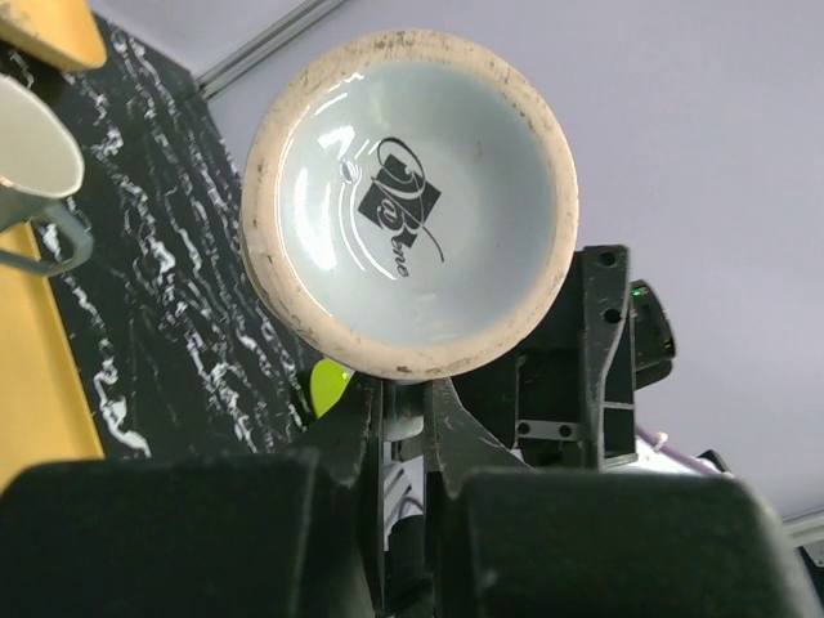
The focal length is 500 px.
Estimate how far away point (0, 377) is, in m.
0.327
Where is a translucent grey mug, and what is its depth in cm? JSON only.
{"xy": [41, 157], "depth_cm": 29.6}
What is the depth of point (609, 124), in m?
0.726
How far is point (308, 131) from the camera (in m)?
0.089
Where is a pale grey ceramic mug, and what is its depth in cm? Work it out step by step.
Pixel: (410, 205)
Edges: (356, 368), (465, 41)
Apparent size = √((465 - 356)² + (368 - 41)²) = 345 px
Real size ≈ 6.3 cm
Depth = focal length · real size / apparent size = 500 · 6.3 / 345 = 9.1 cm
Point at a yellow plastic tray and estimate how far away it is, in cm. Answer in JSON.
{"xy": [46, 425], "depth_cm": 33.9}
